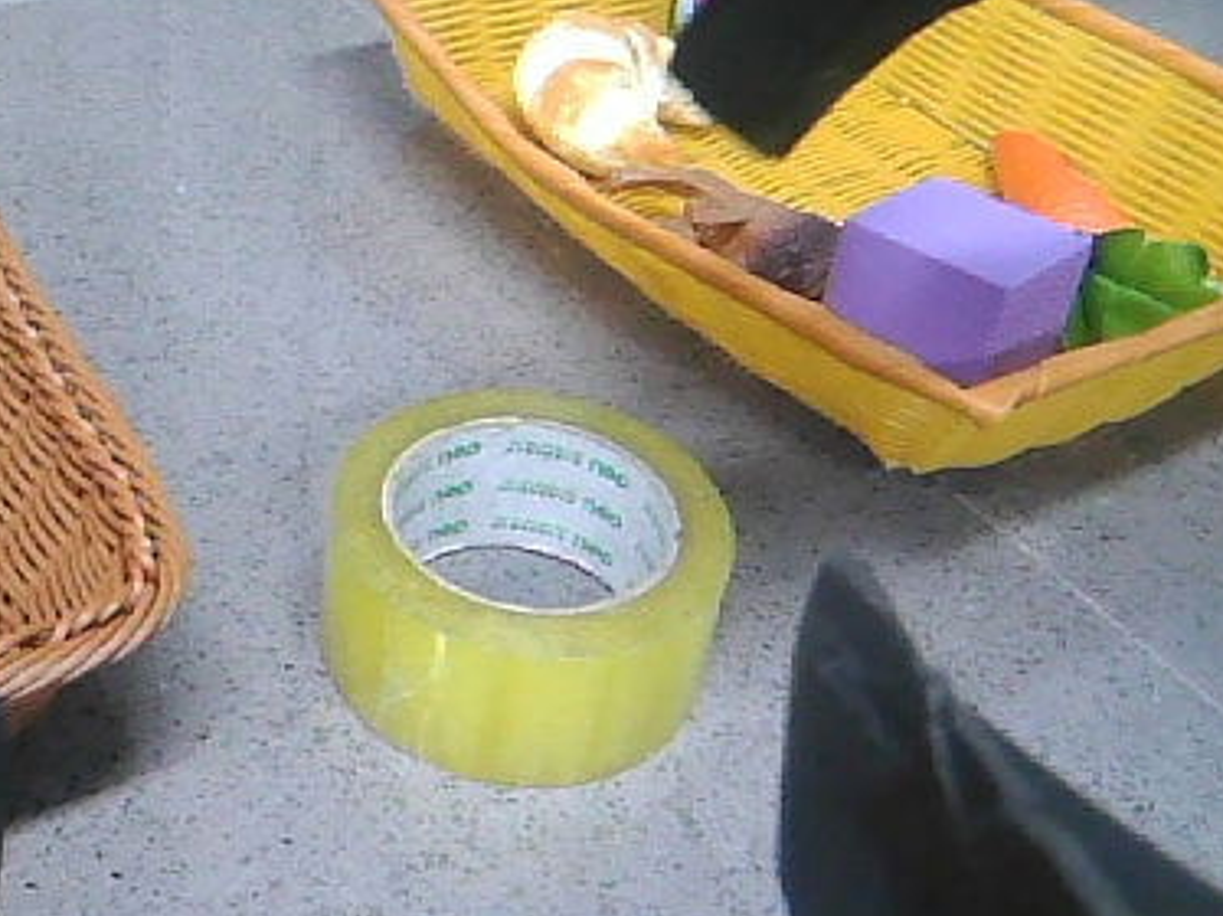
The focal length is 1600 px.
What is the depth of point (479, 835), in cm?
40.5
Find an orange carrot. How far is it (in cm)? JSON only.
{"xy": [1034, 171], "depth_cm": 65.4}
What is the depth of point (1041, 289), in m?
0.512
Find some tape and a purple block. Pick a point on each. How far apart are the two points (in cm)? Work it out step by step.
Tape: at (511, 688), depth ≈ 39.9 cm
Purple block: at (956, 276), depth ≈ 50.2 cm
Offset across the image ≈ 18.1 cm
Depth offset = 50.2 − 39.9 = 10.3 cm
Total distance = √(offset across the image² + depth offset²) = √(18.1² + 10.3²) = 20.8 cm
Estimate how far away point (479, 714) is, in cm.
40.6
